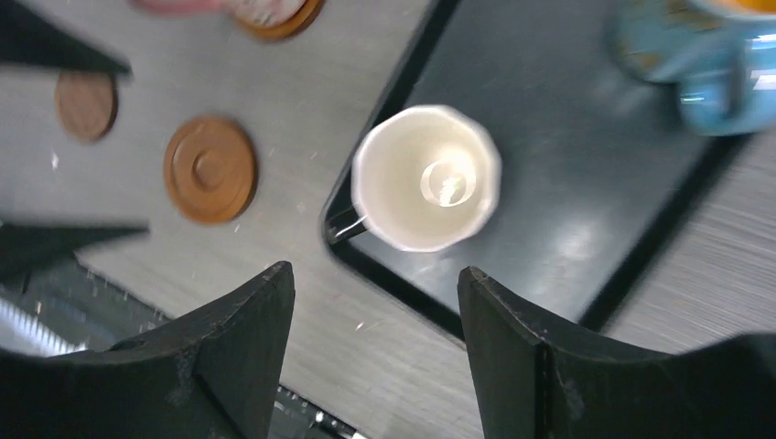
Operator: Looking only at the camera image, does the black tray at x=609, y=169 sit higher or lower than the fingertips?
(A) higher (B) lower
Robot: A
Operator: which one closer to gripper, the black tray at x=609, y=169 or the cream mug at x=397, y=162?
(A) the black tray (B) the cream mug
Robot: B
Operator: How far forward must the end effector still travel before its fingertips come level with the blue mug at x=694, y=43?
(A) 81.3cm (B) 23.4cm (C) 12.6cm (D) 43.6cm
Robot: C
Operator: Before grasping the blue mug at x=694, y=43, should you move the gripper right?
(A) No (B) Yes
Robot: B
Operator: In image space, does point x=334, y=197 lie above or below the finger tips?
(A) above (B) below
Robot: A
